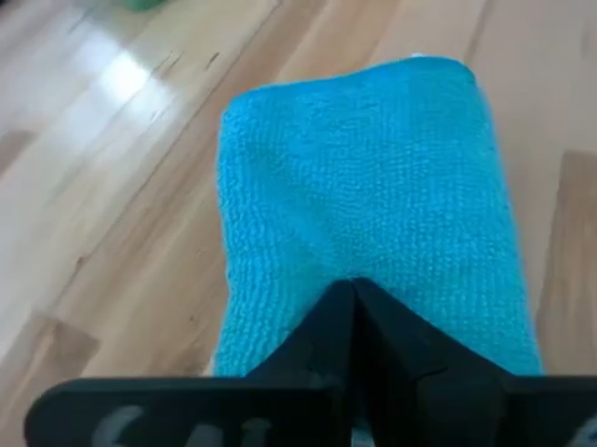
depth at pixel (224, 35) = 9 inches
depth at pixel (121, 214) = 7 inches
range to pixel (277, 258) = 4 inches
